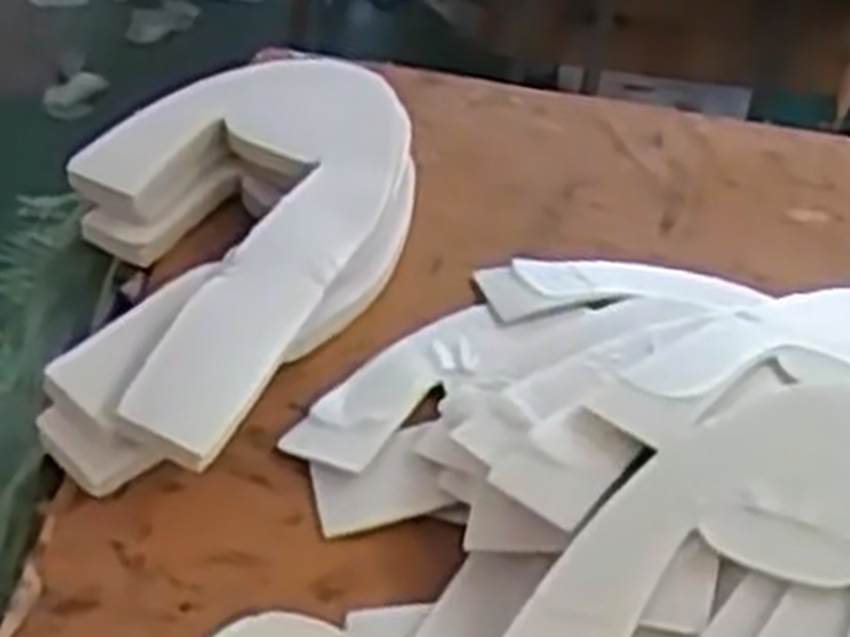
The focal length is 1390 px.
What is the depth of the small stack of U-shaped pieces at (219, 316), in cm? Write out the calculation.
Opposite edges: (393, 89), (41, 443)
Real span ≈ 31.1 cm
Span in pixels = √((393 - 41)² + (443 - 89)²) = 499 px
Distance = focal length · real span / span in pixels = 1390 · 31.1 / 499 = 86.6 cm
